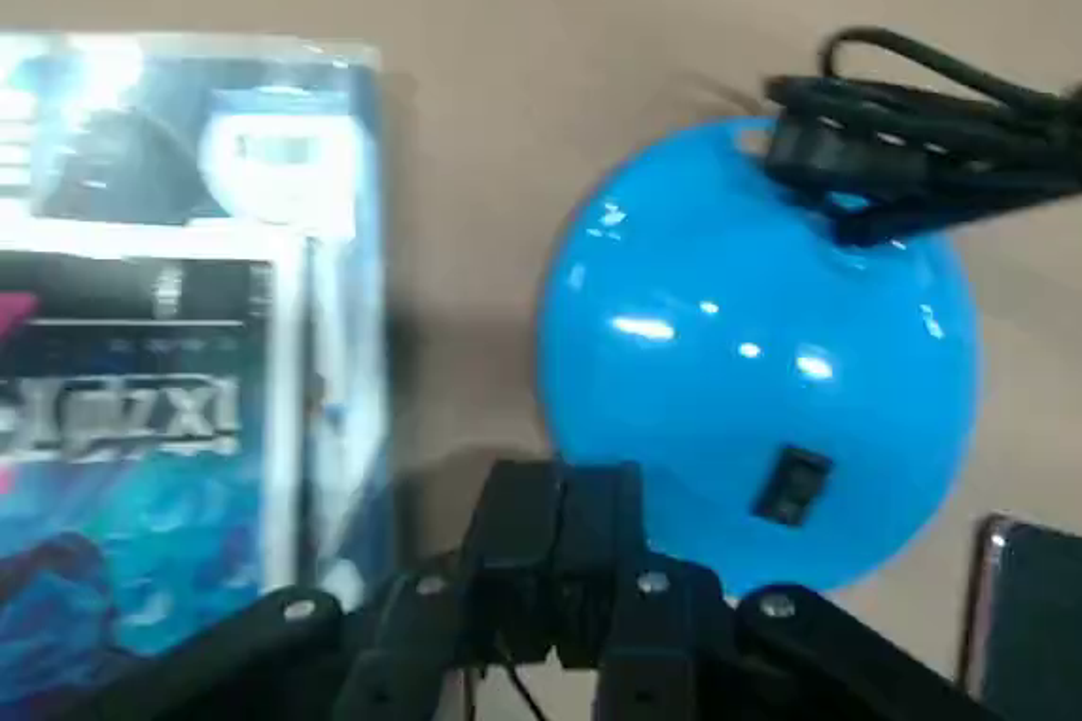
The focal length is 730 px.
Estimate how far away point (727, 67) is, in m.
0.23
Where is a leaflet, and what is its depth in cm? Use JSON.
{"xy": [152, 455], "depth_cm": 15.8}
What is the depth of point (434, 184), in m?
0.20
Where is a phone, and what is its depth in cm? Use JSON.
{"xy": [1067, 629], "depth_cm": 22.9}
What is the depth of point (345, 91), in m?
0.18
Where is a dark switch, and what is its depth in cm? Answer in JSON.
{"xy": [791, 485], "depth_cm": 17.9}
